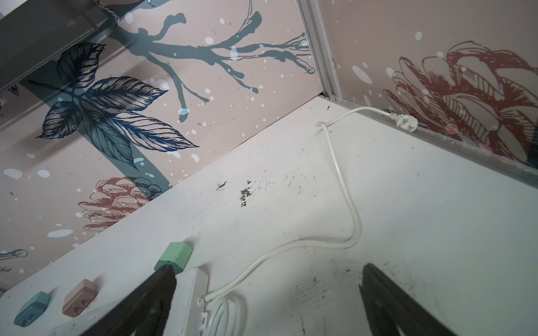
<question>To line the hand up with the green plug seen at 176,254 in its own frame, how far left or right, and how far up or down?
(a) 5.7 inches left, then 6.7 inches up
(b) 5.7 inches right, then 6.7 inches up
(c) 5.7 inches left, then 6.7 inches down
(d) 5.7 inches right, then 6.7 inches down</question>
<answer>(c) 5.7 inches left, then 6.7 inches down</answer>
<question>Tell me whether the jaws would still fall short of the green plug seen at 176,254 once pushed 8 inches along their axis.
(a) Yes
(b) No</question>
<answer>(b) No</answer>
